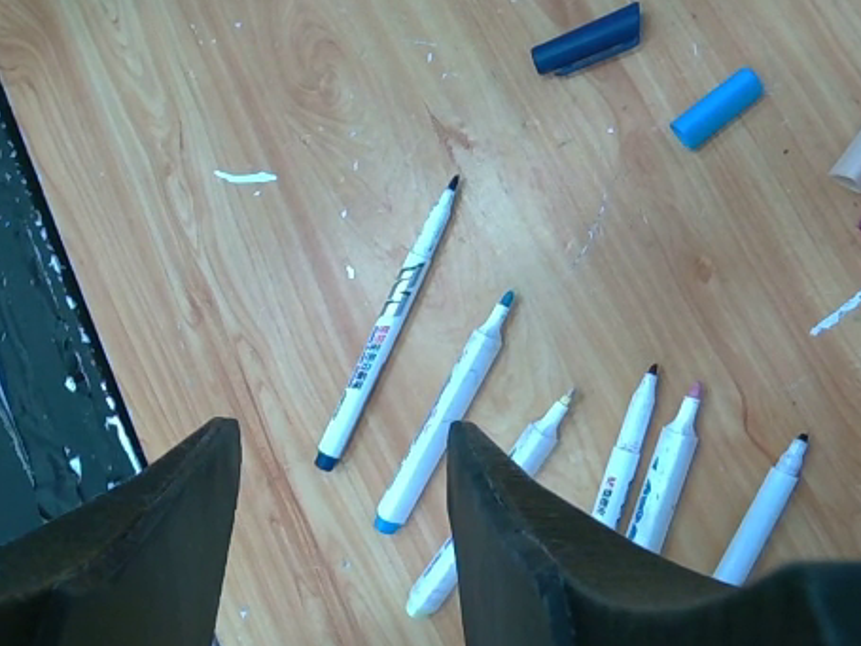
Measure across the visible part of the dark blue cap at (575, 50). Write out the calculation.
Actual size ≈ 3.9 cm
Endpoints: (538, 67), (640, 22)
Size in pixels = √((640 − 538)² + (67 − 22)²) = 111 px
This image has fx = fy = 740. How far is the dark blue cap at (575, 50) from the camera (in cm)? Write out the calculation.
Distance from the camera = focal length × actual size ÷ size in pixels = 740 × 3.9 ÷ 111 = 26.0 cm
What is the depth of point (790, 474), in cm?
25.1
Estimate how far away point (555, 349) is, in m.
0.289
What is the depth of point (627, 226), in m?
0.280
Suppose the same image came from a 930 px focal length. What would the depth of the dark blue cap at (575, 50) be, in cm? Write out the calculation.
Distance from the camera = focal length × actual size ÷ size in pixels = 930 × 3.9 ÷ 111 = 32.7 cm
